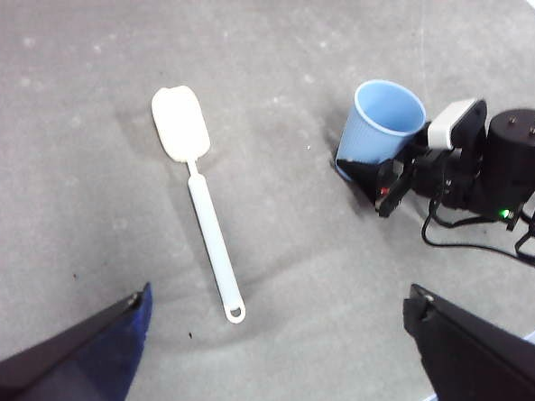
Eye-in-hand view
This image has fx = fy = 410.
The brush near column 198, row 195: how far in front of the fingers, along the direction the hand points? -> About 30.7 centimetres along the axis.
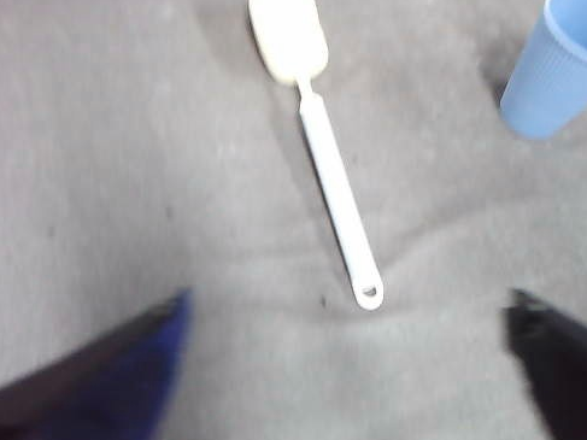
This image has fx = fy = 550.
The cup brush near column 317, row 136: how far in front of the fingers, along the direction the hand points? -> About 28.9 centimetres along the axis.
